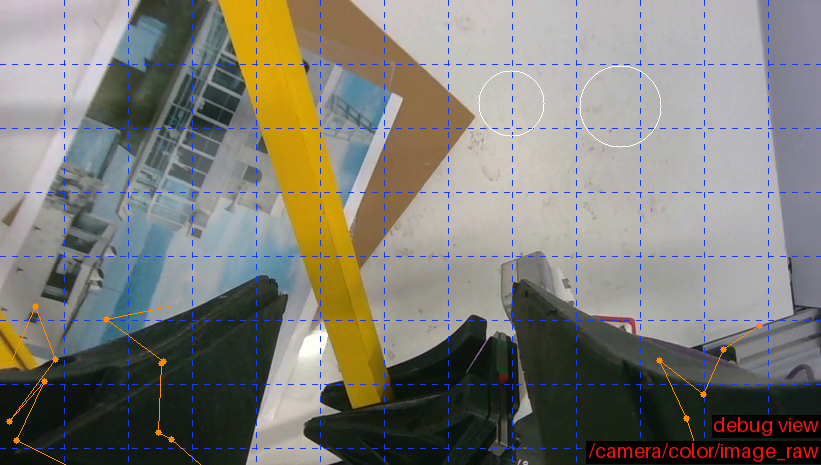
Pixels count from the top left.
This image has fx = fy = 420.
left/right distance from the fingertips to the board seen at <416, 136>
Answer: 12 mm right or so.
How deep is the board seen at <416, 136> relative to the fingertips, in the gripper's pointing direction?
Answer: 332 mm more.
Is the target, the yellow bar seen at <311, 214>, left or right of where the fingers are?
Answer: Left, as far as I can tell.
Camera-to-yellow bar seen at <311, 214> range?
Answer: About 198 mm from the camera.
